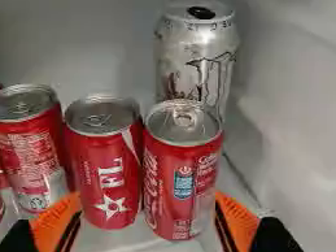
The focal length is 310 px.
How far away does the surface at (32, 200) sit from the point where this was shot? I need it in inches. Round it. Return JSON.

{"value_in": 10}

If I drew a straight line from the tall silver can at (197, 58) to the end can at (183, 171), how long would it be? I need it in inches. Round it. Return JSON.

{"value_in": 3}

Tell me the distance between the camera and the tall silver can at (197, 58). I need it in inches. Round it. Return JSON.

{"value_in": 9}

